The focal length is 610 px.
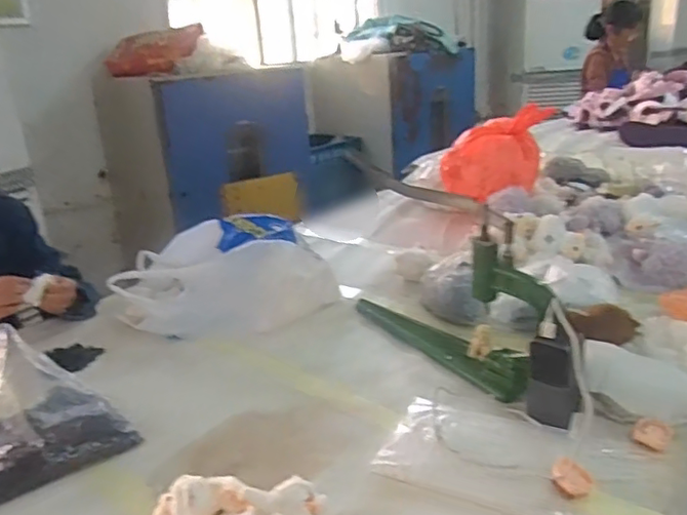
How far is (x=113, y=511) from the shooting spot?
71.7 centimetres

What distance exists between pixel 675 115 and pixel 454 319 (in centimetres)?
148.5

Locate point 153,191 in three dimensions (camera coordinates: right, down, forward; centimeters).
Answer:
(-82.0, -28.5, 263.3)

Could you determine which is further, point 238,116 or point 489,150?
point 238,116

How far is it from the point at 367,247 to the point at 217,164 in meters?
1.306

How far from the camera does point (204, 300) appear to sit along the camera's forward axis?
1.055 m

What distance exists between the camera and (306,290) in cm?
112.2

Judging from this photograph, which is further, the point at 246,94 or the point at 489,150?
the point at 246,94

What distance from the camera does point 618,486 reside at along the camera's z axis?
2.216ft

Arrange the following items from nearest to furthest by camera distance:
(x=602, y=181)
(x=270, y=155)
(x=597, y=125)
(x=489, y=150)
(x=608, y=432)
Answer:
(x=608, y=432), (x=489, y=150), (x=602, y=181), (x=597, y=125), (x=270, y=155)

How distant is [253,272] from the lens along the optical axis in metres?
1.077

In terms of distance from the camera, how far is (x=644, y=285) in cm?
112.1

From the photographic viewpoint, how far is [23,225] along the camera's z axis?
122.9 cm

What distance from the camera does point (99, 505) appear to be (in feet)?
2.364

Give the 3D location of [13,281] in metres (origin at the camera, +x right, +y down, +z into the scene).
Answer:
(-0.523, 0.038, 0.970)

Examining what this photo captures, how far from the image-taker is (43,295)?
1.008 meters

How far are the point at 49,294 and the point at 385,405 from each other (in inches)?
23.27

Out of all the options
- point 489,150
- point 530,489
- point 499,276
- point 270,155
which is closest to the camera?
point 530,489

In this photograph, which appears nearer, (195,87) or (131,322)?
(131,322)

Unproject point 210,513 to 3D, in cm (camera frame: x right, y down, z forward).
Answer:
(-12.3, 23.7, 56.7)

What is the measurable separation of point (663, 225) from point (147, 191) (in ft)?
6.789

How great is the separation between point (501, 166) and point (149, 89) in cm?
156.8

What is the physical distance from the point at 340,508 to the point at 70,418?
14.72 inches
